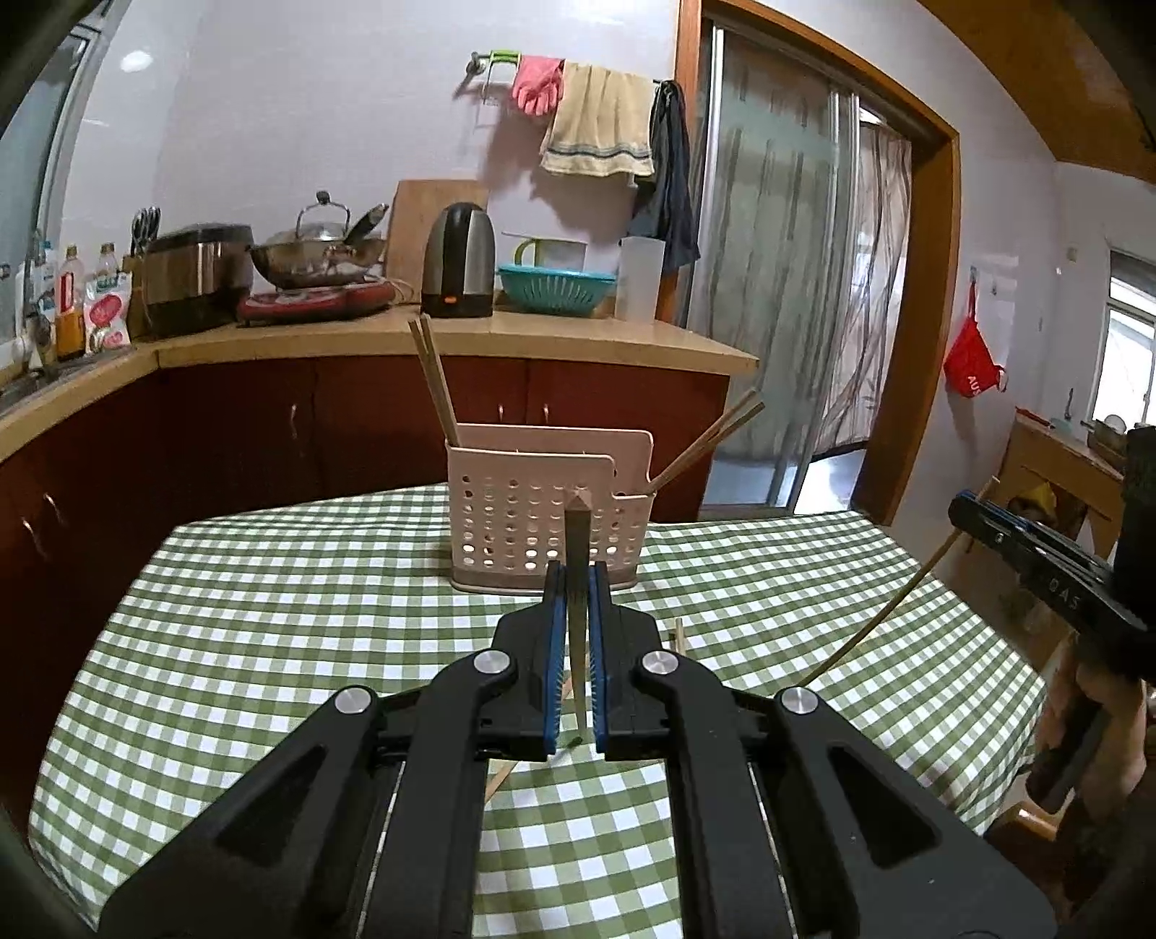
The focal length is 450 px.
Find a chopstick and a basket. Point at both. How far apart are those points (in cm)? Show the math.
Chopstick: pixel (732, 419), depth ≈ 34.2 cm
Basket: pixel (511, 474), depth ≈ 35.7 cm
Gap across the image ≈ 18.2 cm
Depth gap = 35.7 - 34.2 = 1.5 cm
Straight-line distance = √(gap across the image² + depth gap²) = √(18.2² + 1.5²) = 18.3 cm
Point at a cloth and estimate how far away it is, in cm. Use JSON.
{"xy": [600, 131], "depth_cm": 93.0}
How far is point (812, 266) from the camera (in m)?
1.52
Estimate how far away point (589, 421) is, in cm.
76.1
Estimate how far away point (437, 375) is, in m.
0.31
